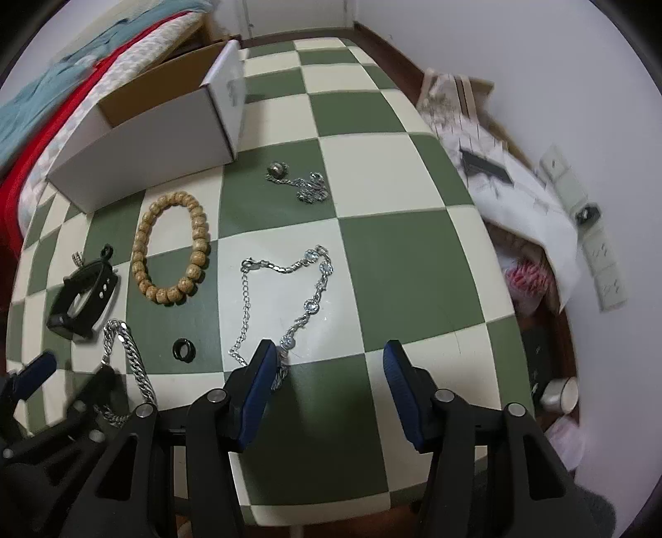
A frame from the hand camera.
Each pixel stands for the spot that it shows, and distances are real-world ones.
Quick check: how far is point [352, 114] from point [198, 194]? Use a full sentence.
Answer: From point [352, 114] to point [198, 194] it is 15 centimeters.
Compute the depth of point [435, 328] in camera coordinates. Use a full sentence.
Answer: The range from the camera to point [435, 328] is 13 centimeters.
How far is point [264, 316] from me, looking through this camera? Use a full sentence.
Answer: From the viewpoint of this photo, point [264, 316] is 13 centimeters away.
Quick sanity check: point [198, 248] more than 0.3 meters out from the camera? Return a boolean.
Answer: false
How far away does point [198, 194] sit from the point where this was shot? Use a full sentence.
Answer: In camera coordinates, point [198, 194] has a depth of 16 centimeters.
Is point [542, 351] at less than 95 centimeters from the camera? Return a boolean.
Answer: true
